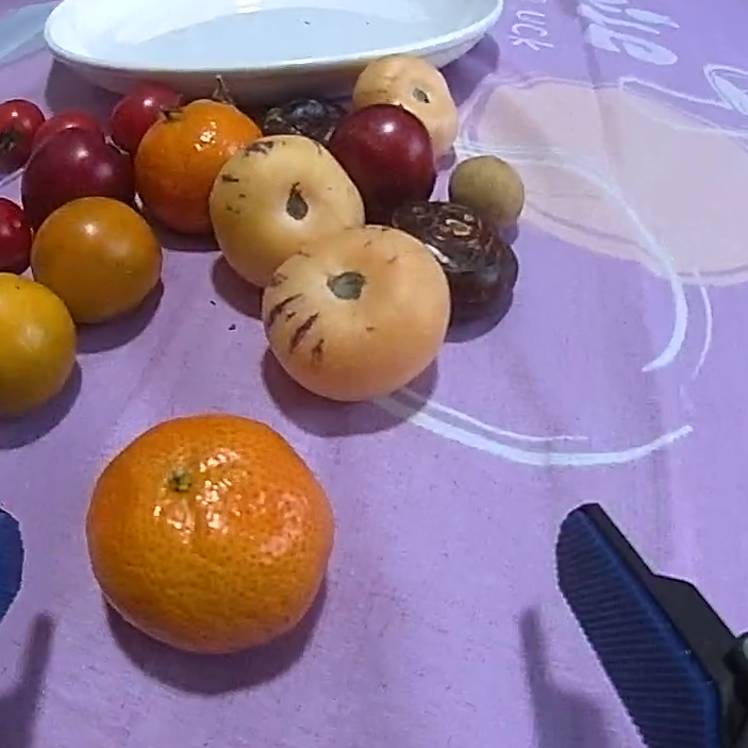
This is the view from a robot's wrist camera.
A puck slides from the tangerine at (211, 520) horizontally toward the left border of the image. Will it go over the image's central vertical line?
No.
Scanning sideways across the image, starting from which edge, left or right, would the tangerine at (211, 520) turn up later?
Right.
